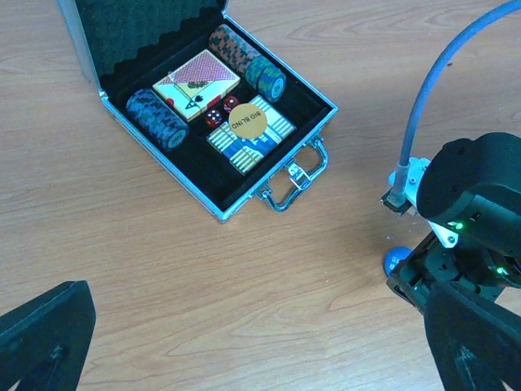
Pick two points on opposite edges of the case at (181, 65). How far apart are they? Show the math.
Actual size: about 20.9 cm
Endpoints: (108, 110), (243, 28)
Apparent size = sqrt((243 - 108)^2 + (110 - 28)^2) = 158 px
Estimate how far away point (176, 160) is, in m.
0.422
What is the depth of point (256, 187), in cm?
40.8
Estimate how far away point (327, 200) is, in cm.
44.5
